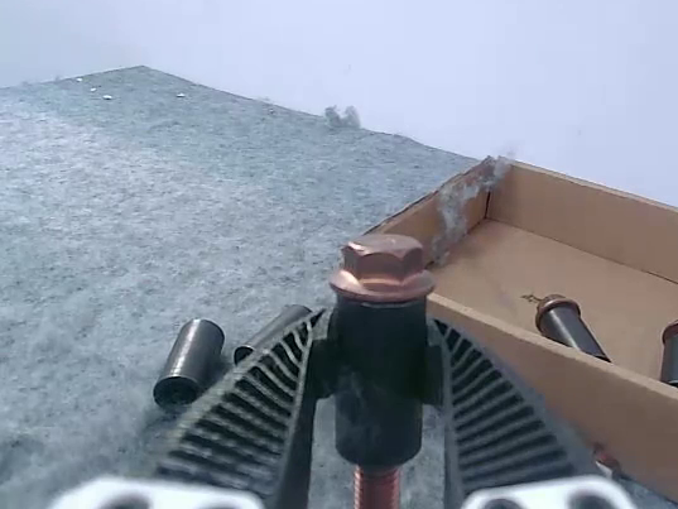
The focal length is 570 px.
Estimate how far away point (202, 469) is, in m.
0.079
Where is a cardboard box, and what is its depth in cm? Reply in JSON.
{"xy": [644, 263], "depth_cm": 33.5}
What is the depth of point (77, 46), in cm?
69.3
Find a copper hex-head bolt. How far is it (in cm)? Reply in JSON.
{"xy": [383, 269], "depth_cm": 10.7}
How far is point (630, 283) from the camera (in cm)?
32.5
